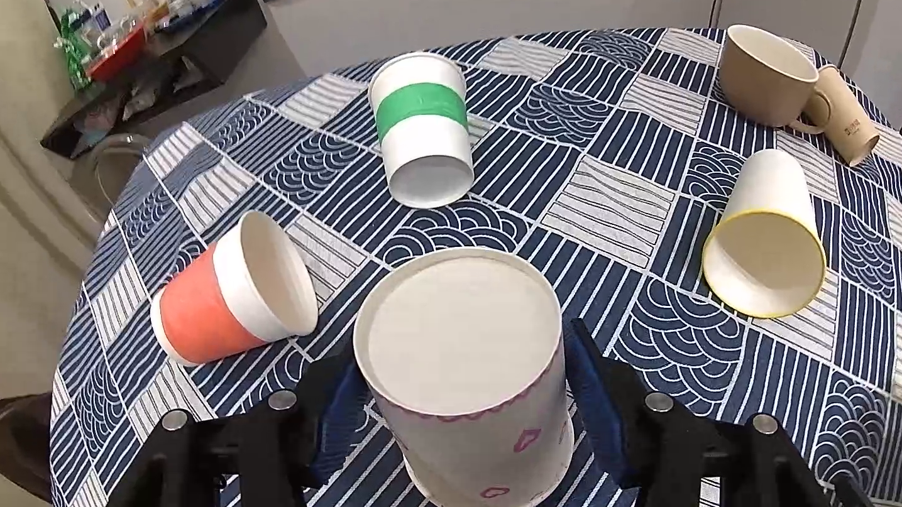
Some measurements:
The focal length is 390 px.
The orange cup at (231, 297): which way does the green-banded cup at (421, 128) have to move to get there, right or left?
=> left
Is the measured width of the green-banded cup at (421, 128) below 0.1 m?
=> yes
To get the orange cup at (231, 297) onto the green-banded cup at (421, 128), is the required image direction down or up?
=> up
